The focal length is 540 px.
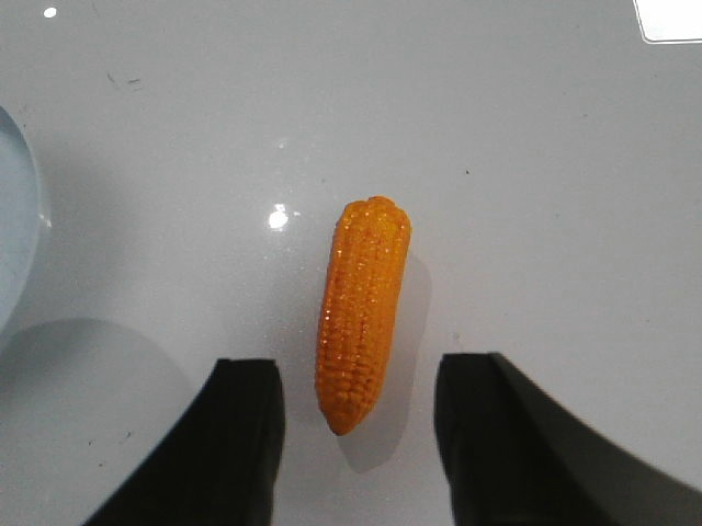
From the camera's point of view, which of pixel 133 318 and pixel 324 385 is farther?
pixel 133 318

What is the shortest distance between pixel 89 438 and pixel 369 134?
0.876 ft

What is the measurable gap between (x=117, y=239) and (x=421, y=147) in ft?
0.728

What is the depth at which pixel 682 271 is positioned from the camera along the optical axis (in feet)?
1.067

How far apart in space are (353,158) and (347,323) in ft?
0.486

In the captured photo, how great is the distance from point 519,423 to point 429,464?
0.722 feet

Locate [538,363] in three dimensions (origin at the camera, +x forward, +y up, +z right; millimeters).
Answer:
(310, -65, 109)

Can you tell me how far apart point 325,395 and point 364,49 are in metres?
0.284

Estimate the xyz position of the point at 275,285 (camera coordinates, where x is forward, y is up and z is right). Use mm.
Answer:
(349, -23, -46)

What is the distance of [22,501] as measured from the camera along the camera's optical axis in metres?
0.304

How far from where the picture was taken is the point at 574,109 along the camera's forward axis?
1.265 feet

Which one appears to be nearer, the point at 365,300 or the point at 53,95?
the point at 365,300

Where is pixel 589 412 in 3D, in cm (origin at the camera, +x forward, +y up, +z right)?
(29.6, -8.8, 13.2)

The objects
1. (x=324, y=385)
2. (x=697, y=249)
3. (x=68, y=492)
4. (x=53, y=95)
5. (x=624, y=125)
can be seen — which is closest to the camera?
(x=324, y=385)

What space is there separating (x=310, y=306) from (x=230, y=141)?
14.8 cm

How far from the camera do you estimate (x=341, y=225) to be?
31.8 centimetres

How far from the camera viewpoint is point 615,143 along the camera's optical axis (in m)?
0.369

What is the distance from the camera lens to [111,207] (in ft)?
1.275

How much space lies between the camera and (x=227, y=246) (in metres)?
0.365

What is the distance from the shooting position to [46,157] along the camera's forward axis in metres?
0.416

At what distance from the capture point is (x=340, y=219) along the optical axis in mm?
322

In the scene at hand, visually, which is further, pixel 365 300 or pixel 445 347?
pixel 445 347

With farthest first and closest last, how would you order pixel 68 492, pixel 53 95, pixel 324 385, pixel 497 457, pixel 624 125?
pixel 53 95 > pixel 624 125 > pixel 68 492 > pixel 324 385 > pixel 497 457
